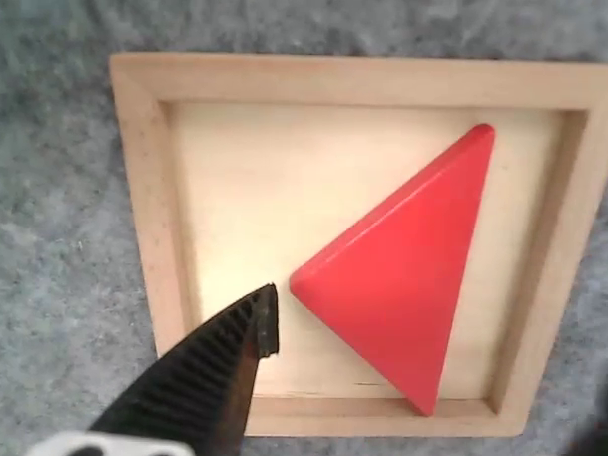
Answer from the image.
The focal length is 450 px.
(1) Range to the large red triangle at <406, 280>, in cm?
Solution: Roughly 13.2 cm
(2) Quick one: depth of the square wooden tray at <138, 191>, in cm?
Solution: Roughly 12.2 cm
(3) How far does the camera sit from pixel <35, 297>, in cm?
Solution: Roughly 14.3 cm
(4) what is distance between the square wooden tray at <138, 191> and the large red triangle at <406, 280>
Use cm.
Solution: Roughly 7.9 cm
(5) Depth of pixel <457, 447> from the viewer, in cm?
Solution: Roughly 17.3 cm
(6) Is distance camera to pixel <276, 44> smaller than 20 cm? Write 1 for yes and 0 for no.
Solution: 1
